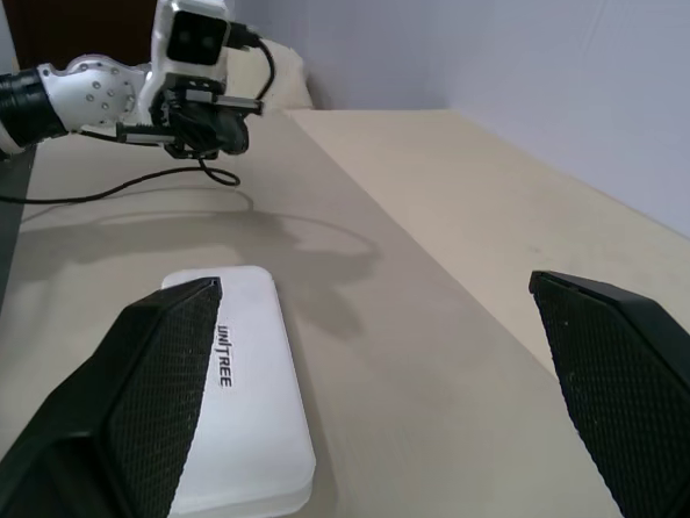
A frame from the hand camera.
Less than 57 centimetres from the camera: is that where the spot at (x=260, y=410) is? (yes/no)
yes
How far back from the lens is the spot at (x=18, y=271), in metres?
around 0.360 metres
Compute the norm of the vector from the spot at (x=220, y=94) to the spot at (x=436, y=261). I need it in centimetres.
around 25.4 centimetres
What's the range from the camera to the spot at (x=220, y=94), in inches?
around 13.8 inches
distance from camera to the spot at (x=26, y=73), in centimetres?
around 36.1 centimetres
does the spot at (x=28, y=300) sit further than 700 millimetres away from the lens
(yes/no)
no
